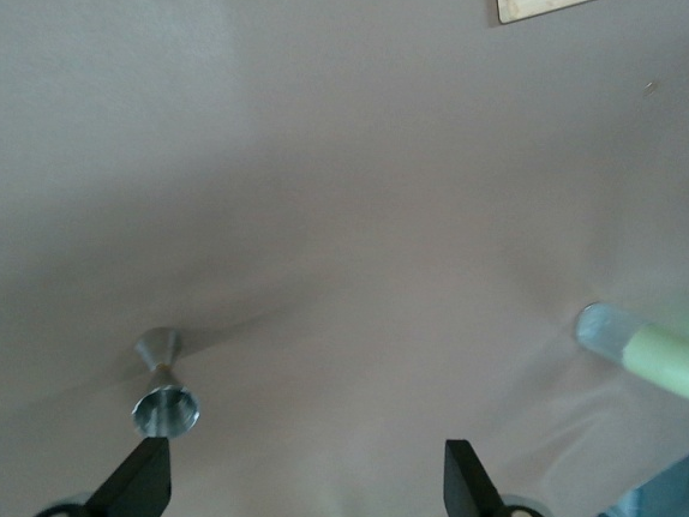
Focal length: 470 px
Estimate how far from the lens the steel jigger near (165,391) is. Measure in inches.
Approximately 14.0 in.
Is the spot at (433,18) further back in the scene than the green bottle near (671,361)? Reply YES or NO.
NO.
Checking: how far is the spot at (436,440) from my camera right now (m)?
Approximately 0.647 m.
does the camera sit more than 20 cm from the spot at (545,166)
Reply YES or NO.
YES.
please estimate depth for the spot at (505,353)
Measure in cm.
Approximately 65.3 cm.
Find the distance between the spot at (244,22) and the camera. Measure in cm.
Approximately 40.2 cm.
